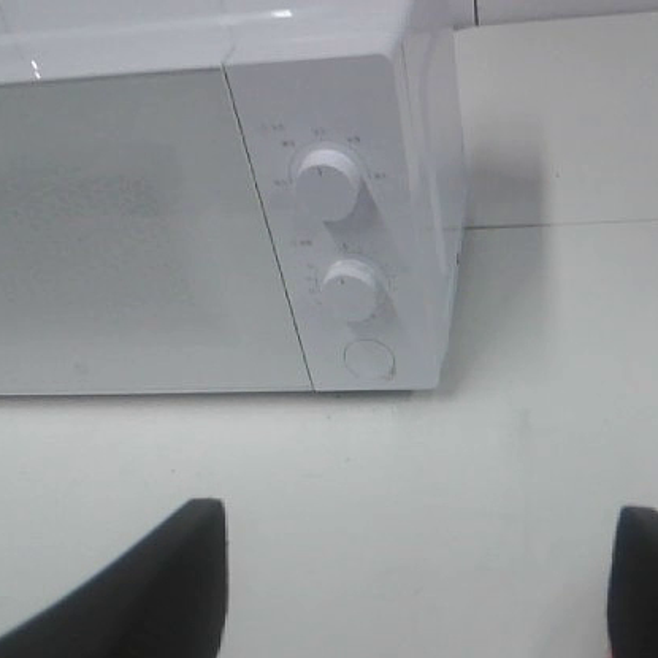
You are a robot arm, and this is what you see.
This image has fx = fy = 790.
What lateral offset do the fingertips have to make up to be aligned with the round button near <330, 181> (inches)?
Around 1.7 in left.
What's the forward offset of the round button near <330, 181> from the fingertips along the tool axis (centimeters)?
34.0 cm or so.
